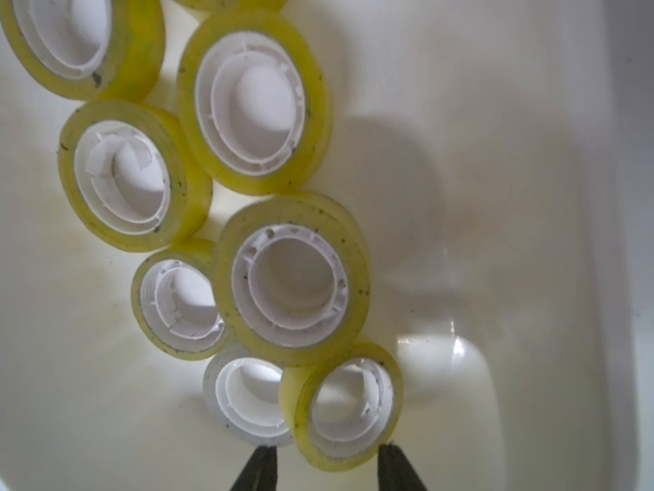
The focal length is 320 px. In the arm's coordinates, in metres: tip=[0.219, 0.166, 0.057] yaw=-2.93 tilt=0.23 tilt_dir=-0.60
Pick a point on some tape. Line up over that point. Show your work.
Tape: pixel (138, 187)
Spot straight below the gripper: (339, 372)
Gap right in the picture ≈ -0.077 m
Gap up in the picture ≈ 0.073 m
Picture right, in the arm's axes = (cos(yaw), sin(yaw)) = (cos(-2.93), sin(-2.93)) = (-0.978, -0.210)
Picture up, in the arm's axes = (-sin(yaw), cos(yaw)) = (0.210, -0.978)
Move = gap right × picture right + gap up × picture up = -0.077 × (-0.978, -0.210) + 0.073 × (0.210, -0.978) = (0.091, -0.055) m
Goal = tip + move = (0.219, 0.166) + (0.091, -0.055) = (0.310, 0.111) m
Distance to move = √(0.091² + (-0.055)²) = 0.106 m
Lined up already (within 0.02 m)? 0.106 ≥ 0.02, so no
